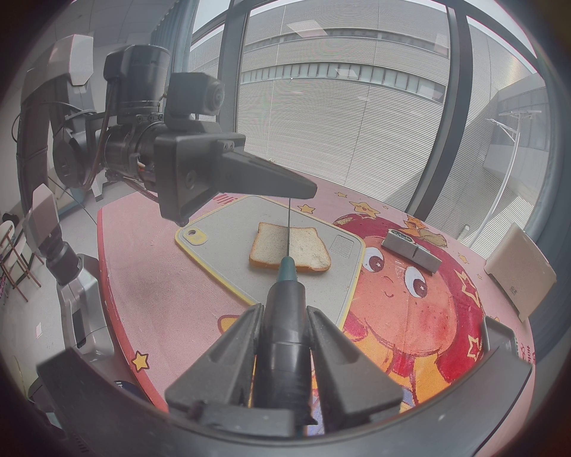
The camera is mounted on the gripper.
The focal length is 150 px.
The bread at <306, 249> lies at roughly 0.203 m from the camera.
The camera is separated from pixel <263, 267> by 0.183 m.
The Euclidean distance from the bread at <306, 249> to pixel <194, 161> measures 0.163 m.
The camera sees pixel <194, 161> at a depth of 0.078 m.
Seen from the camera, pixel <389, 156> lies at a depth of 0.670 m.
